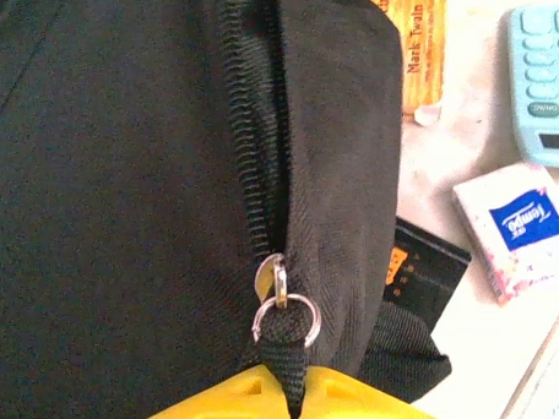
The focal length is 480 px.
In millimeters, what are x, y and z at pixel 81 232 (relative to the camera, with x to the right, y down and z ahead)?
(-86, 10, 210)

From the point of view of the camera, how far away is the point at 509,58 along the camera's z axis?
0.319 m

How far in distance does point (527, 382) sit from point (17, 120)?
0.290 m

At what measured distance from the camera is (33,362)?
201mm

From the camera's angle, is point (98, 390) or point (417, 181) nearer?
point (98, 390)

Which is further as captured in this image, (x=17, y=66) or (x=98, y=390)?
(x=17, y=66)

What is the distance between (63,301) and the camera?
0.673ft

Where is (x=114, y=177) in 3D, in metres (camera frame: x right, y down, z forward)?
(-0.071, -0.014, 0.210)

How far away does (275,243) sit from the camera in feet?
0.312

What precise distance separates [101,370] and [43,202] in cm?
7.8

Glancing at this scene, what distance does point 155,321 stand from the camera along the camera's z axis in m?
0.192

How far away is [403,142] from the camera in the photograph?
12.79 inches

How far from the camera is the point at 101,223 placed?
0.209m

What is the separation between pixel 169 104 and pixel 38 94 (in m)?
0.066

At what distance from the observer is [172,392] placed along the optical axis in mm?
184

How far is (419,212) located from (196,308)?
0.172m

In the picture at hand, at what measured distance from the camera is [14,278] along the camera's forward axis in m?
0.212

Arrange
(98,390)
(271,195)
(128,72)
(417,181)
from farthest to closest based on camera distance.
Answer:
(417,181)
(128,72)
(98,390)
(271,195)

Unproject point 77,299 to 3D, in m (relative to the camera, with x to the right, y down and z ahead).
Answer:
(-0.085, 0.038, 0.204)

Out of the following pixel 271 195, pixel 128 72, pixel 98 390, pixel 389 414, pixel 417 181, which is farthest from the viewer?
pixel 417 181

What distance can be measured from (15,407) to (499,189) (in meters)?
0.263

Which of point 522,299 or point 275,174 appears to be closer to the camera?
point 275,174
